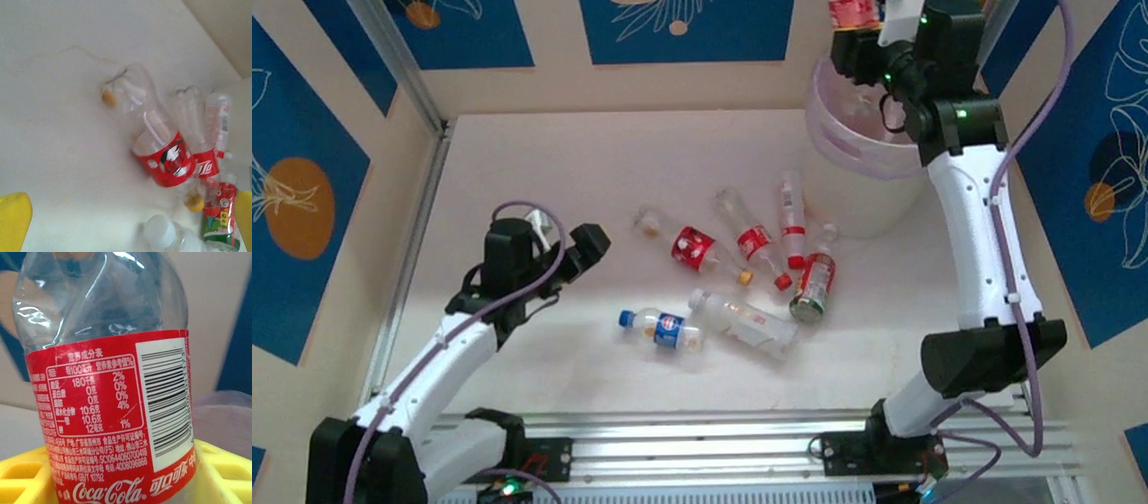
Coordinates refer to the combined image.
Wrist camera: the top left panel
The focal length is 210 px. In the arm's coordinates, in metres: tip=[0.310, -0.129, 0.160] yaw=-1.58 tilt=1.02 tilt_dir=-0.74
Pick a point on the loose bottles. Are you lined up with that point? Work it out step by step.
Loose bottles: at (163, 152)
Spot straight below the gripper: (18, 190)
Gap right in the image ≈ 0.146 m
Gap up in the image ≈ 0.039 m
Image right, in the arm's axes = (cos(yaw), sin(yaw)) = (cos(-1.58), sin(-1.58)) = (-0.009, -1.000)
Image up, in the arm's axes = (-sin(yaw), cos(yaw)) = (1.000, -0.009)
Move = gap right × image right + gap up × image up = 0.146 × (-0.009, -1.000) + 0.039 × (1.000, -0.009) = (0.038, -0.146) m
Goal = tip + move = (0.310, -0.129) + (0.038, -0.146) = (0.348, -0.275) m
Distance to move = √(0.038² + (-0.146)²) = 0.151 m
Lined up (within 0.02 m)? 0.151 ≥ 0.02, so no
